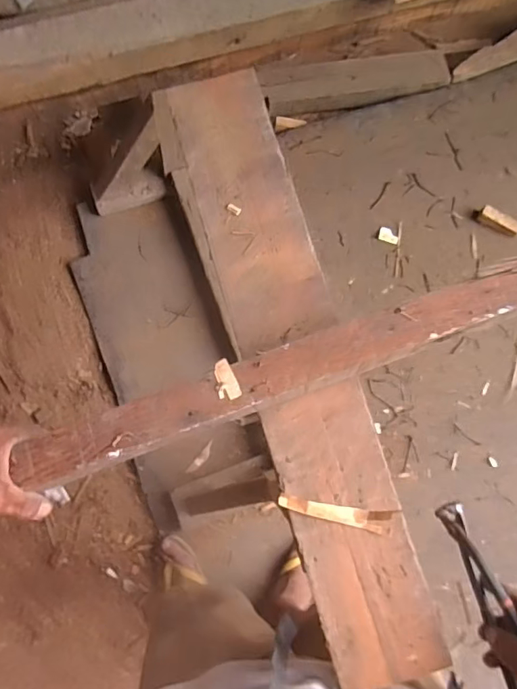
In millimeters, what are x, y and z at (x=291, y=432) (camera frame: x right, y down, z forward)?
(34, 91, 513)

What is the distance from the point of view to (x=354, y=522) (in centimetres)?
49.1

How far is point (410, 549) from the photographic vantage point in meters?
0.49

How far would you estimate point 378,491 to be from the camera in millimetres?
499

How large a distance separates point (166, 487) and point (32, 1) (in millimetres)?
975

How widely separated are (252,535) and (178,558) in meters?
0.18

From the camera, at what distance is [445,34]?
4.615ft

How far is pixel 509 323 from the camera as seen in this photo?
1243 millimetres

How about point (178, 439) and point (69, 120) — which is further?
point (69, 120)

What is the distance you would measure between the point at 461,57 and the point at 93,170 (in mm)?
1086

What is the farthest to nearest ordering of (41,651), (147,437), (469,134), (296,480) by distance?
(469,134), (41,651), (296,480), (147,437)

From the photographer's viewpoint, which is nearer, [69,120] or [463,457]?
[463,457]

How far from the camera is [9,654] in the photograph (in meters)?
1.15

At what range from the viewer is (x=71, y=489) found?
1215mm

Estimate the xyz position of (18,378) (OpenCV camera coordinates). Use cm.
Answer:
(-60.5, 8.4, 125.7)

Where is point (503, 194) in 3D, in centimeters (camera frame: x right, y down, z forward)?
(65.0, -39.7, 132.1)

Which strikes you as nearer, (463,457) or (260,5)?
(260,5)

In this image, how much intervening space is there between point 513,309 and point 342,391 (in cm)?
18.0

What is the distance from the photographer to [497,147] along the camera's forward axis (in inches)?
53.76

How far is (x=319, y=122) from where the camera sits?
1407 mm

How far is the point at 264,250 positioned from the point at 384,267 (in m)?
0.82

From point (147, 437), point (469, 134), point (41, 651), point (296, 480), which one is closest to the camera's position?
point (147, 437)

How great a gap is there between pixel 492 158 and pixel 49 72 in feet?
4.01
